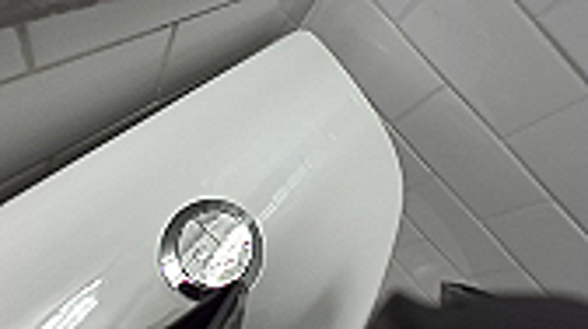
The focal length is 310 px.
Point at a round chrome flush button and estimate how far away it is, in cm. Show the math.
Pixel: (211, 243)
Endpoints: (162, 245), (260, 245)
Apparent size = 260 - 162 = 98 px
Actual size ≈ 6.7 cm
Depth = focal length × actual size / apparent size = 310 × 6.7 / 98 = 21.2 cm
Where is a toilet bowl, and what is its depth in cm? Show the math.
Pixel: (271, 141)
Endpoints: (47, 180), (400, 180)
Apparent size = 400 - 47 = 353 px
Actual size ≈ 29.5 cm
Depth = focal length × actual size / apparent size = 310 × 29.5 / 353 = 25.9 cm
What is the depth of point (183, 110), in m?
0.245
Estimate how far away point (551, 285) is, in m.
0.403
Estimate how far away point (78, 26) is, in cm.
14.6
